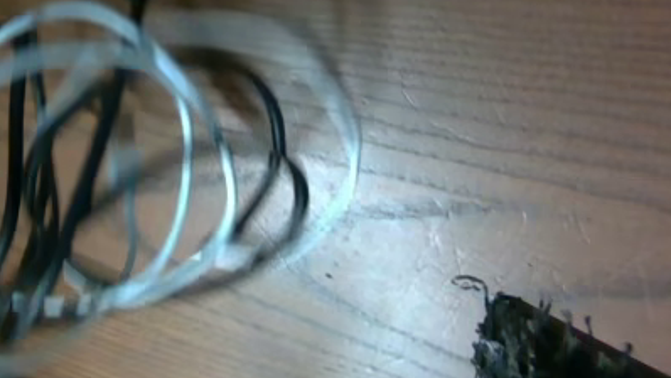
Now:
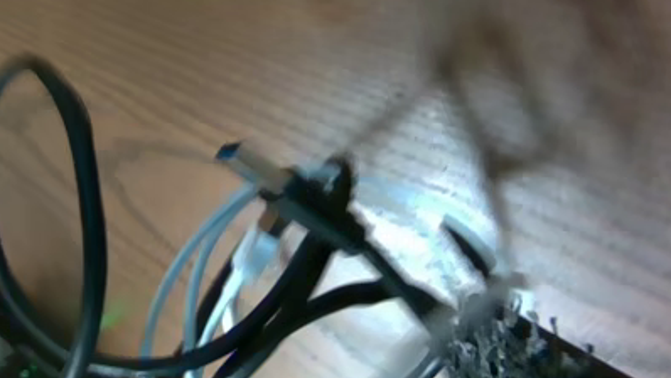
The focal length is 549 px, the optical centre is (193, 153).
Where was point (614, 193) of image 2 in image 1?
[359, 72]
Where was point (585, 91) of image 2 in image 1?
out of view
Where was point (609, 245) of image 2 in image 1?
[367, 119]
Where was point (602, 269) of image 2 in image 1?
[368, 141]
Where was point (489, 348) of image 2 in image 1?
on the gripper
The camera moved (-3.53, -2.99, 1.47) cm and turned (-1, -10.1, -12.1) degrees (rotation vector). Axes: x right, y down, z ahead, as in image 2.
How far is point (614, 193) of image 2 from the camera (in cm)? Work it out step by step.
In image 1: (359, 72)
Lens distortion: small
Without the rotation = (359, 72) rotated by (1, 10.1, 12.1) degrees = (488, 106)
Shift in x = 488 - 614 = -126 px
Pixels from centre = 488 - 193 = 295 px
Depth = (focal length * move right - pixels from centre * move ahead) / shift = (549 * (-3.53) - 295 * 1.47) / (-126) = (-1937.97 - 433.65) / (-126) = -2371.62 / (-126) = 18.8 cm
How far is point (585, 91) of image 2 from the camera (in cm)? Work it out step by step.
In image 1: out of view, so can't triangulate
Estimated depth ≈ 17.7 cm
